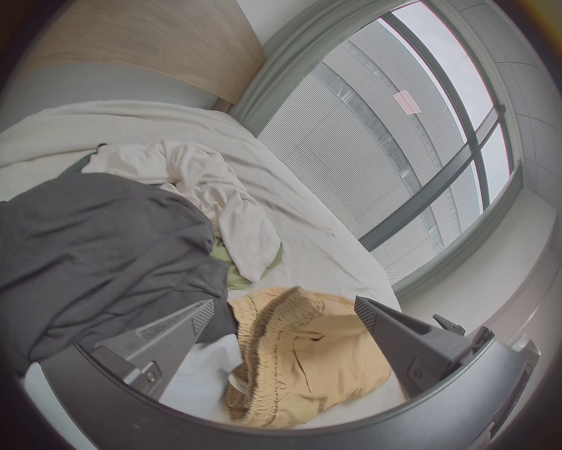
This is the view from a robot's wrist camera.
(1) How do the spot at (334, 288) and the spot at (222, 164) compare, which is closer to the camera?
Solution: the spot at (222, 164)
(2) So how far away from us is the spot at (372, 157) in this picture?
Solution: about 103.0 centimetres
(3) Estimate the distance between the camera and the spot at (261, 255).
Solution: about 25.3 centimetres
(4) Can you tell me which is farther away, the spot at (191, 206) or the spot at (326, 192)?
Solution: the spot at (326, 192)
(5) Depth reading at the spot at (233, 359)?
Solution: about 11.1 centimetres
